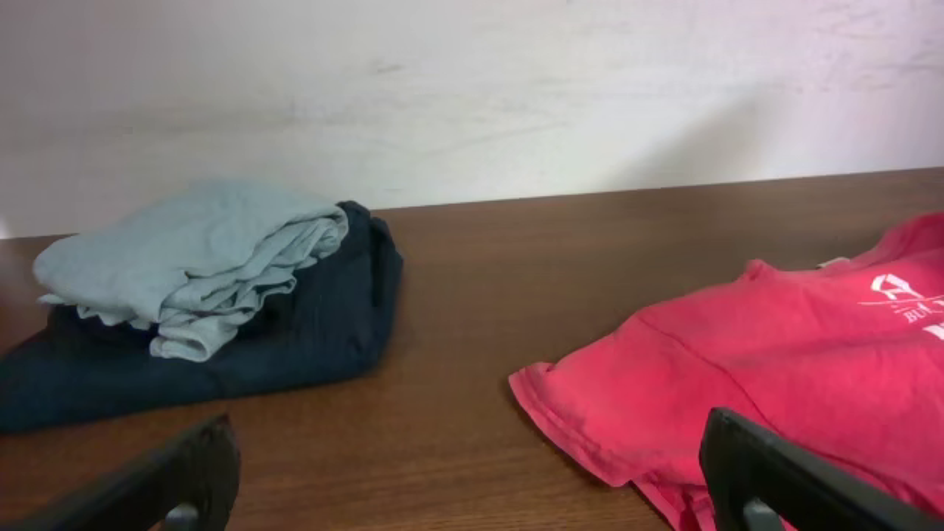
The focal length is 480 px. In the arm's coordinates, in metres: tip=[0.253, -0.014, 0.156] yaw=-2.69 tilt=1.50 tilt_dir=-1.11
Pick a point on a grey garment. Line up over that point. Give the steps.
Grey garment: pixel (182, 267)
Where the gripper would land: below the picture
Offset right in the picture ≈ -0.202 m
Offset up in the picture ≈ 0.212 m
Picture right, in the arm's axes = (cos(yaw), sin(yaw)) = (cos(-2.69), sin(-2.69)) = (-0.900, -0.436)
Picture up, in the arm's axes = (-sin(yaw), cos(yaw)) = (0.436, -0.900)
Move = offset right × picture right + offset up × picture up = -0.202 × (-0.900, -0.436) + 0.212 × (0.436, -0.900) = (0.274, -0.103) m
New position = tip + move = (0.253, -0.014) + (0.274, -0.103) = (0.527, -0.117) m
Length of the move = √(0.274² + (-0.103)²) = 0.293 m
Lined up to begin with (within 0.02 m)? 0.293 ≥ 0.02, so no
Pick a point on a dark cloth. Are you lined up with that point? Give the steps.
Dark cloth: pixel (83, 375)
Where the gripper would land: below the picture
Offset right in the picture ≈ -0.264 m
Offset up in the picture ≈ 0.167 m
Picture right, in the arm's axes = (cos(yaw), sin(yaw)) = (cos(-2.69), sin(-2.69)) = (-0.900, -0.436)
Picture up, in the arm's axes = (-sin(yaw), cos(yaw)) = (0.436, -0.900)
Move = offset right × picture right + offset up × picture up = -0.264 × (-0.900, -0.436) + 0.167 × (0.436, -0.900) = (0.310, -0.035) m
New position = tip + move = (0.253, -0.014) + (0.310, -0.035) = (0.563, -0.049) m
Length of the move = √(0.310² + (-0.035)²) = 0.312 m
Lined up (within 0.02 m)? 0.312 ≥ 0.02, so no
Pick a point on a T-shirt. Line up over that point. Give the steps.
T-shirt: pixel (801, 347)
Where the gripper would land: below the picture
Offset right in the picture ≈ 0.221 m
Offset up in the picture ≈ 0.193 m
Picture right, in the arm's axes = (cos(yaw), sin(yaw)) = (cos(-2.69), sin(-2.69)) = (-0.900, -0.436)
Picture up, in the arm's axes = (-sin(yaw), cos(yaw)) = (0.436, -0.900)
Move = offset right × picture right + offset up × picture up = 0.221 × (-0.900, -0.436) + 0.193 × (0.436, -0.900) = (-0.115, -0.270) m
New position = tip + move = (0.253, -0.014) + (-0.115, -0.270) = (0.138, -0.284) m
Length of the move = √((-0.115)² + (-0.270)²) = 0.293 m
Lined up to begin with (within 0.02 m)? 0.293 ≥ 0.02, so no
